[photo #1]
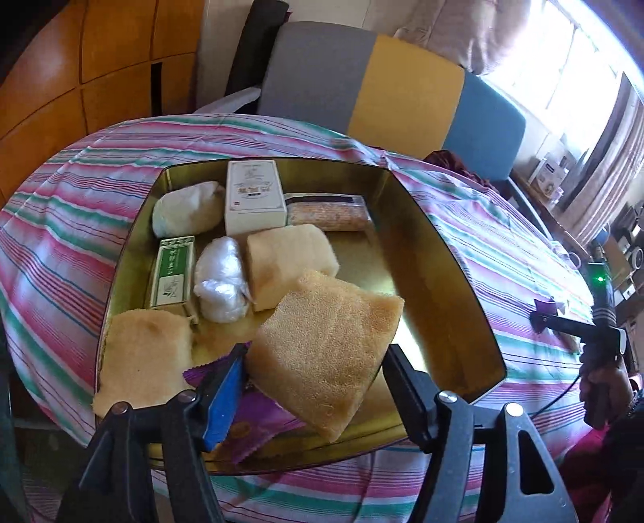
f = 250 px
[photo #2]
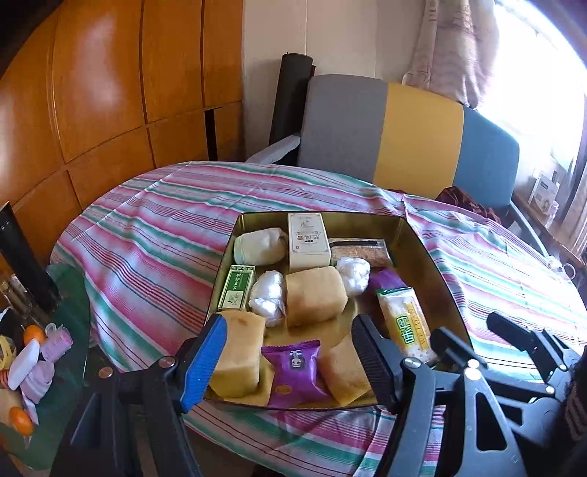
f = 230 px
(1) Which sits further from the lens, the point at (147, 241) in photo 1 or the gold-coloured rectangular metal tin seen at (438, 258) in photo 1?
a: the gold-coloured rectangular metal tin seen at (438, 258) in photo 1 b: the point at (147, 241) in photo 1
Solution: a
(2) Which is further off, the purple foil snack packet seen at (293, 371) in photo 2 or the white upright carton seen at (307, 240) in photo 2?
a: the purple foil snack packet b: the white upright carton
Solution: b
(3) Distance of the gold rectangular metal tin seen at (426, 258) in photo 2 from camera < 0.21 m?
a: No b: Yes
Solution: a
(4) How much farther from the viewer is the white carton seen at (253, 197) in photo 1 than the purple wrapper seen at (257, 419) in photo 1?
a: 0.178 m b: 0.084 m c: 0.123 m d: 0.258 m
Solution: b
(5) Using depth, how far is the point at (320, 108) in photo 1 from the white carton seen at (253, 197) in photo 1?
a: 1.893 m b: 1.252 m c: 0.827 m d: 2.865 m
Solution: c
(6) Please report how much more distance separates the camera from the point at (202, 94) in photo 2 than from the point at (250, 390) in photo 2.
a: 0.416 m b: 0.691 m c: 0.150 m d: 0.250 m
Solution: b
